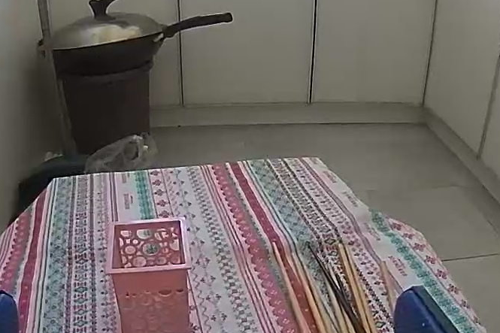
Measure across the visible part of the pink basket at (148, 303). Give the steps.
Physical span ≈ 6.7 cm
Opposite edges: (112, 281), (187, 275)
Span in pixels = √((187 - 112)² + (281 - 275)²) = 75 px
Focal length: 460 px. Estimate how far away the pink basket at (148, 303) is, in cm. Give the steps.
Distance from the camera = focal length × physical span / span in pixels = 460 × 6.7 / 75 = 41.1 cm
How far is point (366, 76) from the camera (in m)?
1.390
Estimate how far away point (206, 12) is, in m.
1.282
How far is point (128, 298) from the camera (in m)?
0.413
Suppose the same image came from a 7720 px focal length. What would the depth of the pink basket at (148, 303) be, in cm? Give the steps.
Distance from the camera = focal length × physical span / span in pixels = 7720 × 6.7 / 75 = 689.7 cm
